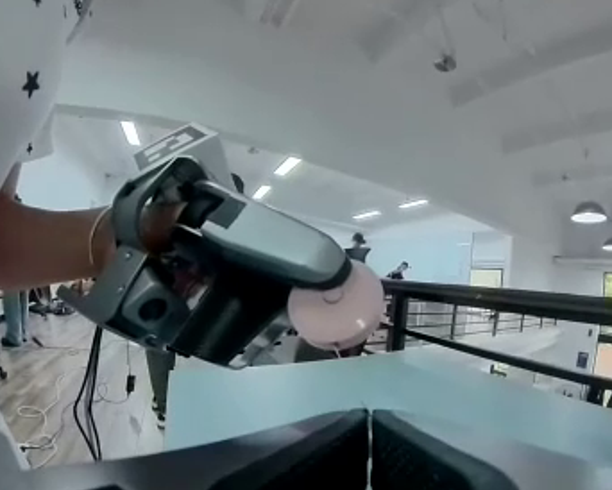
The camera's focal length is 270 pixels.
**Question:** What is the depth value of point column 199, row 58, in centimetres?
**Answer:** 221.5 centimetres

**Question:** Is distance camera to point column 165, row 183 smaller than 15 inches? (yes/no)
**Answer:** Yes

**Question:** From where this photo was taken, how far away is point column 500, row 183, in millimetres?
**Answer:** 3736 millimetres

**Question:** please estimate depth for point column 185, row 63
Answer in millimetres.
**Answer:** 2179 millimetres

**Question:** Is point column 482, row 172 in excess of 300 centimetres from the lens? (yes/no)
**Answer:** Yes

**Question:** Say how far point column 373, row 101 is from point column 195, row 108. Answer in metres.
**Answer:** 1.836 metres

